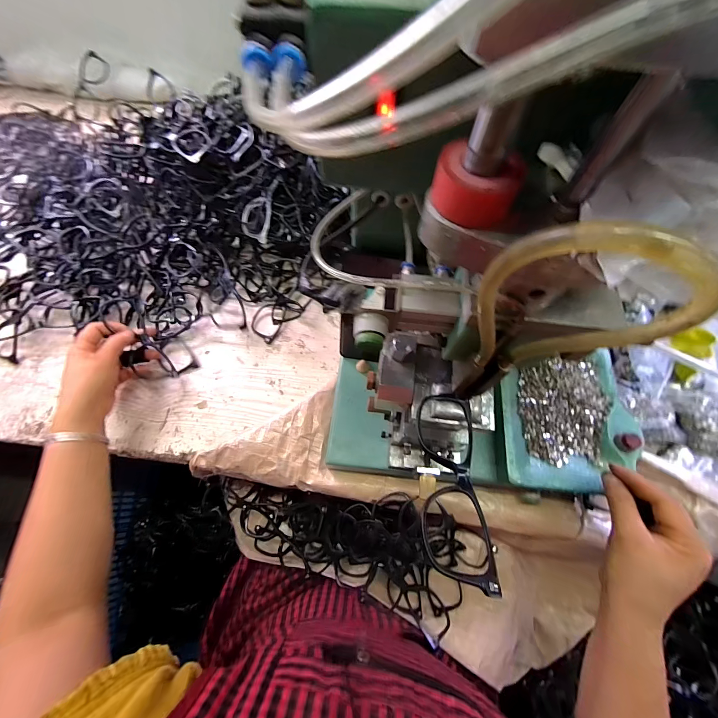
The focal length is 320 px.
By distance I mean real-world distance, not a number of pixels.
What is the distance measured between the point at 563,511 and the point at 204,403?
0.537 m

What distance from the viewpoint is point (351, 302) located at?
0.221 metres

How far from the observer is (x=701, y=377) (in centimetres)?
55.5

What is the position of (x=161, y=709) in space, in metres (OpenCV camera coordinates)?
(-0.129, 0.229, 0.207)

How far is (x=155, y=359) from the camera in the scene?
51.7 centimetres

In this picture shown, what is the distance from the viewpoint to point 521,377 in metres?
0.444

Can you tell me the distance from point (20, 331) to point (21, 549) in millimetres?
376

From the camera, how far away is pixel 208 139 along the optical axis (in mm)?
493

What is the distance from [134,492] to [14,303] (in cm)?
76.7

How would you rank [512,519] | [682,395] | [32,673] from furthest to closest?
[682,395] > [512,519] > [32,673]

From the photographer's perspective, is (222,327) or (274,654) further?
(222,327)

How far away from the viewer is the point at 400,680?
0.259m

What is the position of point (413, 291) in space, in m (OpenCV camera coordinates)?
(0.036, -0.046, 0.214)

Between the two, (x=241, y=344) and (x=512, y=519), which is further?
(x=241, y=344)

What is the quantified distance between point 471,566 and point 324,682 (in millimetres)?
339

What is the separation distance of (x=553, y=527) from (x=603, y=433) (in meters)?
0.142

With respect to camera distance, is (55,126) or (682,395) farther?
(55,126)

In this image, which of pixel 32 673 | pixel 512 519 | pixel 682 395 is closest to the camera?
pixel 32 673

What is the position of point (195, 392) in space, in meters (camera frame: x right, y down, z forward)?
(-0.257, 0.053, 0.499)

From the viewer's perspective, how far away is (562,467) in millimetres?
393

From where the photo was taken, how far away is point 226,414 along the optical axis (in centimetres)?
48.4

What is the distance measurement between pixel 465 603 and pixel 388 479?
21.9cm

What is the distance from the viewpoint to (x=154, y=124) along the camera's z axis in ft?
1.723
